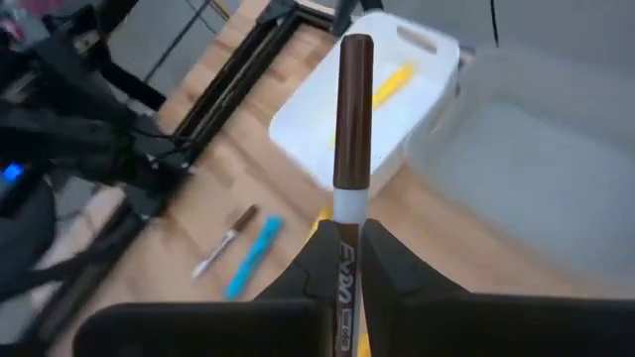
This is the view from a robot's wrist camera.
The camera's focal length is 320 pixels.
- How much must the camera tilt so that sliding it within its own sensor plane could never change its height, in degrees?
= 33
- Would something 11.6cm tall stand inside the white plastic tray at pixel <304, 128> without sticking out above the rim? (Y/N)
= N
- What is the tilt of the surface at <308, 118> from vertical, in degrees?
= 3
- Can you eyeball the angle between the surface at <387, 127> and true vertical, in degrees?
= 88
